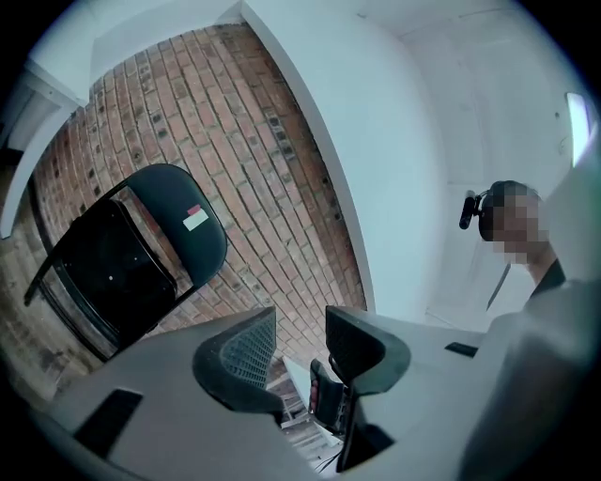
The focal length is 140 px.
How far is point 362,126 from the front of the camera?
488 mm

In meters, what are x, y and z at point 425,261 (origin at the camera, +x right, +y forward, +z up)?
(1.298, 1.150, -0.240)

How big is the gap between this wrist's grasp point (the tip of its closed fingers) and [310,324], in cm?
83.9

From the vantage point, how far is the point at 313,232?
663 mm

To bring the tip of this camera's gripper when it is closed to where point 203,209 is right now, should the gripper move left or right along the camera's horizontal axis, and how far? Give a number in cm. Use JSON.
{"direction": "left", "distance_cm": 32.0}

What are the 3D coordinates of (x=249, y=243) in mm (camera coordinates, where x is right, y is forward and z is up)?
(-193, 545, -22)

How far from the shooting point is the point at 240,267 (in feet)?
1.799

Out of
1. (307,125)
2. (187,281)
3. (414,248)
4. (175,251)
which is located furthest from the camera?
(414,248)

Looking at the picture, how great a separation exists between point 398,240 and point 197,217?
1.021 metres

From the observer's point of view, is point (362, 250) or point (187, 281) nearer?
point (187, 281)

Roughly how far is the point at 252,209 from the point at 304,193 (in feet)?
0.772

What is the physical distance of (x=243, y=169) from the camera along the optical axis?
18.87 inches

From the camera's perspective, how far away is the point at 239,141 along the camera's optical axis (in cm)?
44.6

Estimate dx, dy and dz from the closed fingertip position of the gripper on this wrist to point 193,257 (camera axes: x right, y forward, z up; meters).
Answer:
(-0.359, 0.306, -0.013)

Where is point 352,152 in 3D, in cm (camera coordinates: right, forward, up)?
(21.5, 49.2, 33.8)

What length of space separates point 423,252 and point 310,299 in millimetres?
1156

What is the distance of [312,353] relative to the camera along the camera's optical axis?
34.73 inches

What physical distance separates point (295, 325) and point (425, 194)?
4.347 feet

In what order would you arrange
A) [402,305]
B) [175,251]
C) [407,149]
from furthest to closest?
[402,305] → [407,149] → [175,251]

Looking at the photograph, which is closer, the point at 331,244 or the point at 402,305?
the point at 331,244

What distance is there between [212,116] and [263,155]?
25.1 centimetres

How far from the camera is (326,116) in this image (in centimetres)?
41.4

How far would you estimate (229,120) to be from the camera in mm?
409

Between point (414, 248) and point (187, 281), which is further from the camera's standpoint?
point (414, 248)

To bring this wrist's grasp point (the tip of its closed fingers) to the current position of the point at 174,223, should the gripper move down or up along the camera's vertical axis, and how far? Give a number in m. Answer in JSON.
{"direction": "up", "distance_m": 0.101}

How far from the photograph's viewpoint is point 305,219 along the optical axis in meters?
0.631

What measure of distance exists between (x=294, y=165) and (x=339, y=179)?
0.641ft
